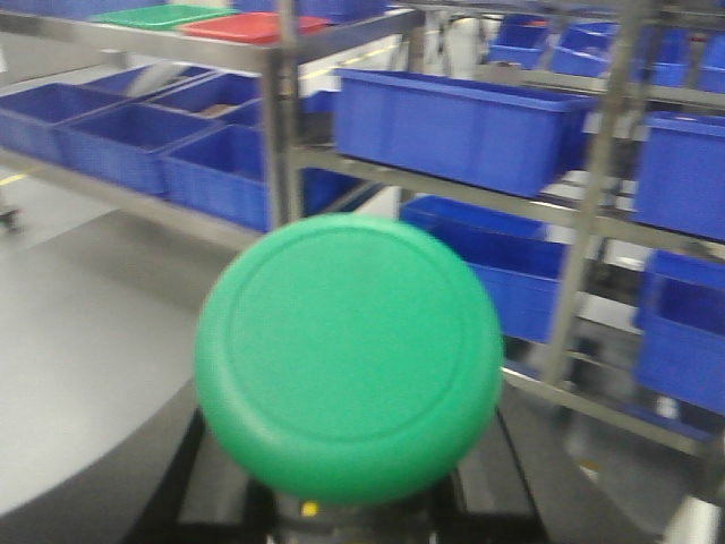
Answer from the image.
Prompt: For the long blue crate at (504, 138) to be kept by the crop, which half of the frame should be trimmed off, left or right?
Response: left

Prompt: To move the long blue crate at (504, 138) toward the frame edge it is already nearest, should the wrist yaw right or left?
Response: left

